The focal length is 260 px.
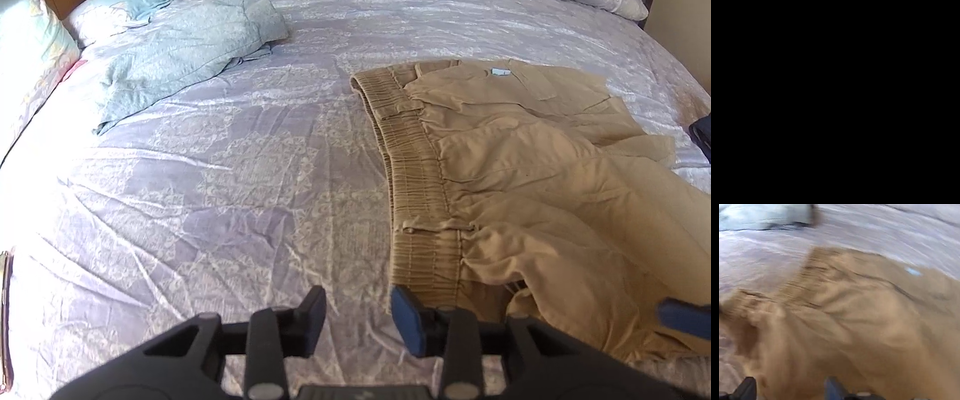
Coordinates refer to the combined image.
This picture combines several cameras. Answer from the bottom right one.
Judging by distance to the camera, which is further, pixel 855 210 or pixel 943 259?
pixel 855 210

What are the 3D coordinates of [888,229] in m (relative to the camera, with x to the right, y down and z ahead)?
(0.132, -0.190, 0.675)

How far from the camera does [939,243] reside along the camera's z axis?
0.639 metres

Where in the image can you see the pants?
[866, 323]

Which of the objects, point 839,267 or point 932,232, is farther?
point 932,232

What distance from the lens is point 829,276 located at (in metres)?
0.368

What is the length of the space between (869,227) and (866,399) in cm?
62.1

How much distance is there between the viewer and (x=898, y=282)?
0.374 meters

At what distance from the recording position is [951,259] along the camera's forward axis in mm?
556

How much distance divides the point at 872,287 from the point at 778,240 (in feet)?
0.925

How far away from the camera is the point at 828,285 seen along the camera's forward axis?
1.119 ft

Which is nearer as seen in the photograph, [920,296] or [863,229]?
[920,296]

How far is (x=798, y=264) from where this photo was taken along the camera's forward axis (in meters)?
0.449

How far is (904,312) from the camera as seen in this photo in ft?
0.926

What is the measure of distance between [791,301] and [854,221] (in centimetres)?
44.7

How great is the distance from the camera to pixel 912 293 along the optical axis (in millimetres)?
372

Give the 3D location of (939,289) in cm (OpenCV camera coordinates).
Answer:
(15.7, -2.2, 39.5)

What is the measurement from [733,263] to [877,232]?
14.37 inches
